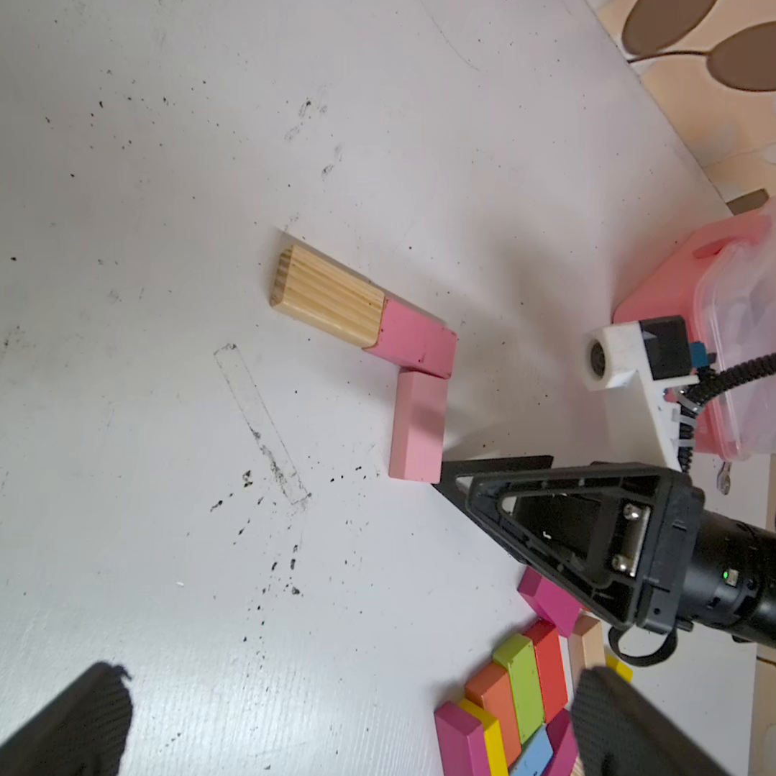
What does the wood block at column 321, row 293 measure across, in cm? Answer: 3.3 centimetres
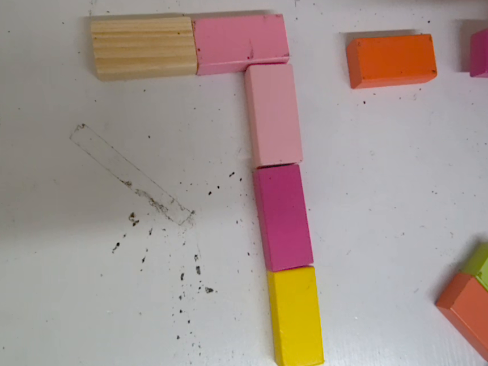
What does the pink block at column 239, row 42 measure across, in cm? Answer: 3.2 centimetres
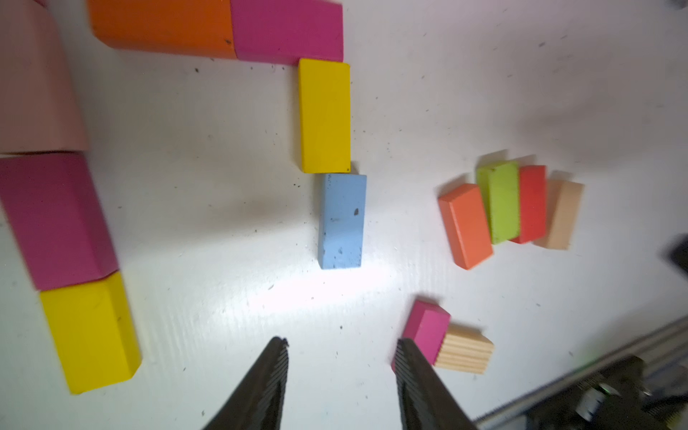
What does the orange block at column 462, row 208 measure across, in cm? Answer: 3.1 centimetres
